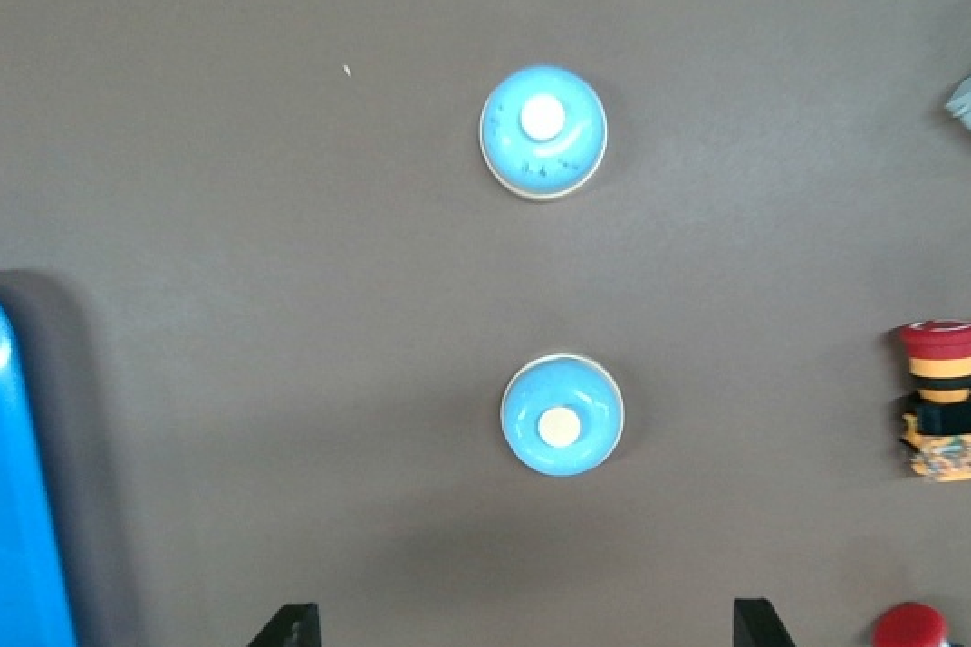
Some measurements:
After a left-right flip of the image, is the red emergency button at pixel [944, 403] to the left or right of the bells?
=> Left
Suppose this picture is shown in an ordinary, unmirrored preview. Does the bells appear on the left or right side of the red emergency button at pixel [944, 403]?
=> Left
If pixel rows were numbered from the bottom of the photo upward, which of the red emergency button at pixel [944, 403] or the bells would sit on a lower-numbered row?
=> The red emergency button
